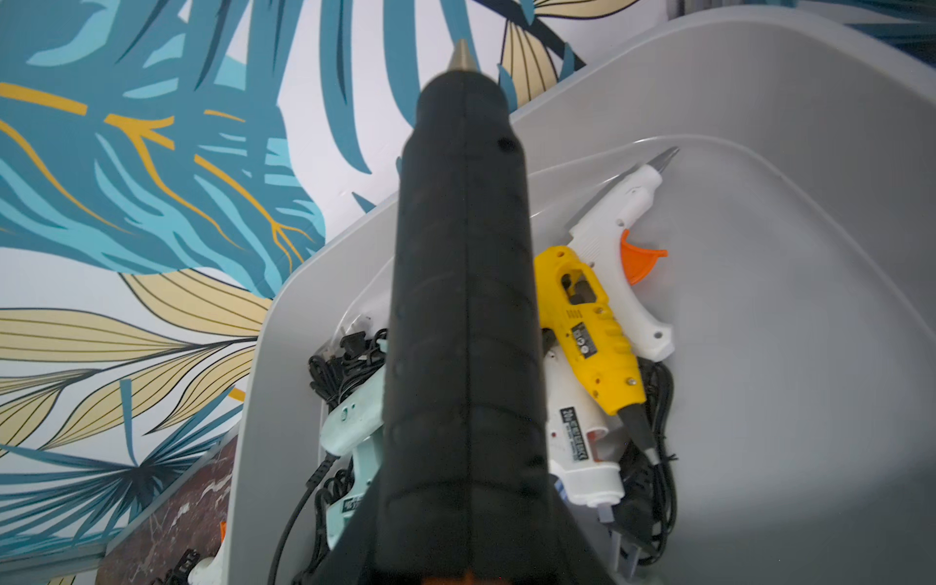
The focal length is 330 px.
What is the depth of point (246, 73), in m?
0.235
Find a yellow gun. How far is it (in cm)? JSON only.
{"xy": [588, 324], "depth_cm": 20.9}
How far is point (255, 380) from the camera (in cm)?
32.2
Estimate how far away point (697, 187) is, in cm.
23.5
